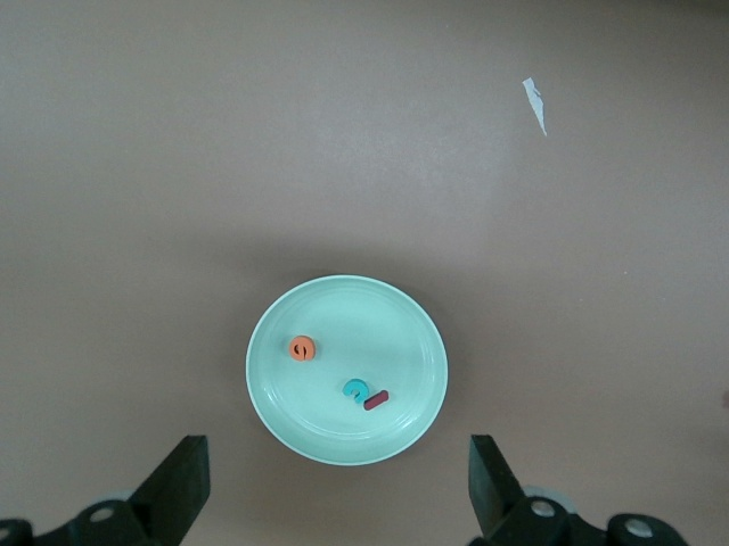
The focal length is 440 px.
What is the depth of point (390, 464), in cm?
47.7
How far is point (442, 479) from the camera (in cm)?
47.9
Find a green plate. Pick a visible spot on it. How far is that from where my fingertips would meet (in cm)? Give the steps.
Where the fingertips would meet: pixel (340, 444), depth ≈ 16.4 cm
Green plate: pixel (373, 336), depth ≈ 44.4 cm
Forward = object depth - fingertip depth = 44.4 - 16.4 = 28.0 cm
Right of the fingertips ≈ 1.5 cm
Down from the fingertips ≈ -0.4 cm
Distance = sqrt(forward^2 + right^2 + down^2) = sqrt(28.0^2 + 1.5^2 + (-0.4)^2) = 28.0 cm
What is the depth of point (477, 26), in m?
0.399
